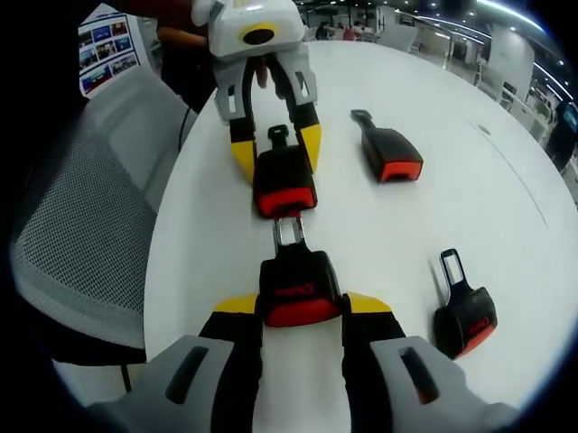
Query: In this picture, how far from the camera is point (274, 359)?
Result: 10.1 centimeters
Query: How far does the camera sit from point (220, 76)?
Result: 13.5 centimeters
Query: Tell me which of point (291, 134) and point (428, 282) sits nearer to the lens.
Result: point (428, 282)
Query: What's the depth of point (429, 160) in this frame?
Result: 18.8 centimeters
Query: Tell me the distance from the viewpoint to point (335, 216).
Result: 16.0 centimeters
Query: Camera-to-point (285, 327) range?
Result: 11.4 centimeters
